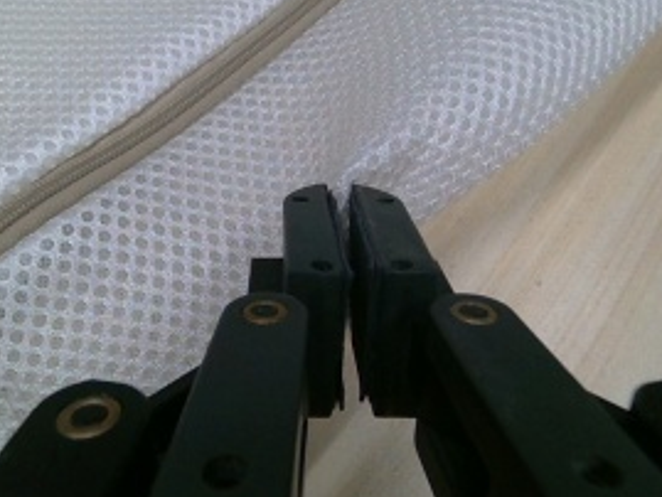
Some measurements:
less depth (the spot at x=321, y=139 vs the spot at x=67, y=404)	the spot at x=67, y=404
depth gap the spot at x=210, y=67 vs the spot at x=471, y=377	6 cm
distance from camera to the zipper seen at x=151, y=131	12 cm
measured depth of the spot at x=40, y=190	10 cm
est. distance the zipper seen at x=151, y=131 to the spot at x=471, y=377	9 cm
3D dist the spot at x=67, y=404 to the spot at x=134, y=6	12 cm
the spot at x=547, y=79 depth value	13 cm
